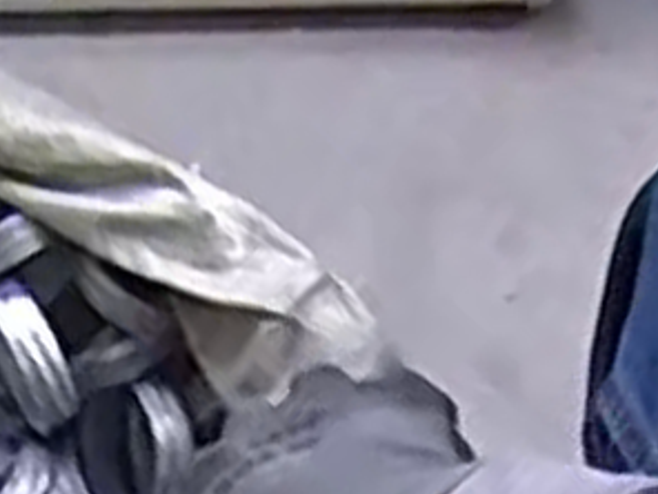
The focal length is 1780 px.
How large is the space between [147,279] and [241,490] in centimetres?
13.1

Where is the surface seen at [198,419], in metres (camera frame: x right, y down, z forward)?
(-0.047, 0.062, 0.647)

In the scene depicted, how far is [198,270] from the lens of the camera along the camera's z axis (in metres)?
0.62

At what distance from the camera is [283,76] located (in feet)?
3.41

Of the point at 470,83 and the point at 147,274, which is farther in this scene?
the point at 470,83

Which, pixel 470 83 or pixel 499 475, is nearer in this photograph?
pixel 499 475

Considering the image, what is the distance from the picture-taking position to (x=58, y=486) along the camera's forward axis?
2.149ft

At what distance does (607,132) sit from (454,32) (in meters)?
0.11

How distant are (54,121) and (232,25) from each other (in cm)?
44.1

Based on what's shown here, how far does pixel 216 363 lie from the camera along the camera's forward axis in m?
0.63

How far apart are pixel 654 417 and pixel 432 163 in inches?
21.99

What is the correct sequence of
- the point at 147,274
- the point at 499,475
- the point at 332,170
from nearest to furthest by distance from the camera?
1. the point at 499,475
2. the point at 147,274
3. the point at 332,170

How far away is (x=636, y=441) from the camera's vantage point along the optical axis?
495 millimetres

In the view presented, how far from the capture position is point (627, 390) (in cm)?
50.3

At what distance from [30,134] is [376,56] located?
46.0 cm

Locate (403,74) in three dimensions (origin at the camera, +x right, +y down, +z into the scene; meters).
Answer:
(0.044, -0.102, 1.056)

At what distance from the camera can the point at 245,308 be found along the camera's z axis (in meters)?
0.62

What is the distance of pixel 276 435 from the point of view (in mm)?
530

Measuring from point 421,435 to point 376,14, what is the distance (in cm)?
57.6

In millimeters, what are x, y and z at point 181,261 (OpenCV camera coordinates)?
(-51, 5, 620)

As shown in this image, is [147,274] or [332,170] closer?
[147,274]

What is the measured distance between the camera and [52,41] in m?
1.06

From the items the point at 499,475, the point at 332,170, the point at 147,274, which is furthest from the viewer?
the point at 332,170
